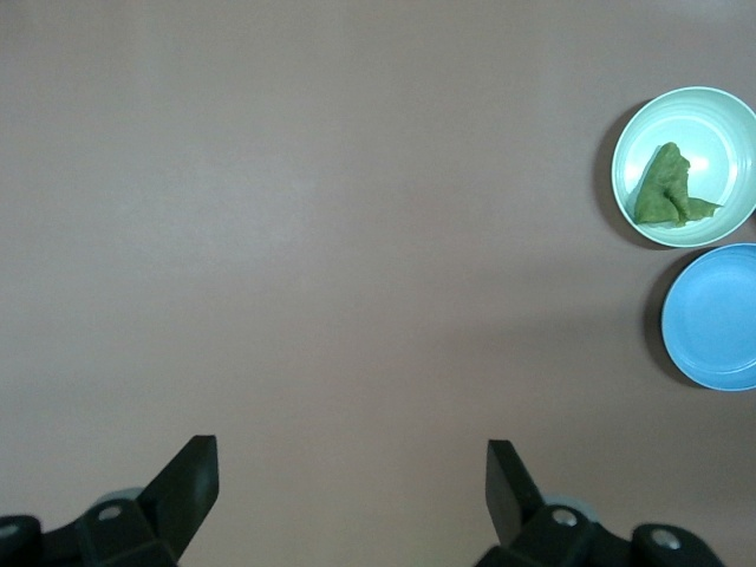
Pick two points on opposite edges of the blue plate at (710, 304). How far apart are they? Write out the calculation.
Real span ≈ 18.3 cm
Edges: (708, 252), (708, 386)
Apparent span = 386 - 252 = 134 px
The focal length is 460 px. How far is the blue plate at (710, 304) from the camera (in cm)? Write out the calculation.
Depth = focal length · real span / apparent span = 460 · 18.3 / 134 = 62.8 cm
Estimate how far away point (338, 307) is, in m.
0.626
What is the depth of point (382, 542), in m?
0.663
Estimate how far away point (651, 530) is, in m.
0.098
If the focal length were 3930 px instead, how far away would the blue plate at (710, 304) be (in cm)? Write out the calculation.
Depth = focal length · real span / apparent span = 3930 · 18.3 / 134 = 536.7 cm
